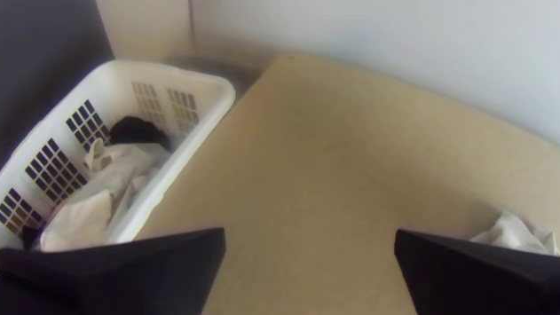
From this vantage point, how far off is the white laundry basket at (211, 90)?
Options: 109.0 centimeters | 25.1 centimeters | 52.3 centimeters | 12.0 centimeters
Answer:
52.3 centimeters
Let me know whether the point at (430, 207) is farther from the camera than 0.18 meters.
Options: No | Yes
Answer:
Yes
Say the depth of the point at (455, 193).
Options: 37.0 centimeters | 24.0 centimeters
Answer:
37.0 centimeters
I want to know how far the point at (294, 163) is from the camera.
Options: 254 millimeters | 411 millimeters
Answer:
411 millimeters
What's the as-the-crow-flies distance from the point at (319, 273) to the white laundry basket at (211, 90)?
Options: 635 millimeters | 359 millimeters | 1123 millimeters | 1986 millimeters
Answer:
359 millimeters
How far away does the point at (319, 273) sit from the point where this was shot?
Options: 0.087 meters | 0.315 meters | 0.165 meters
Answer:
0.315 meters
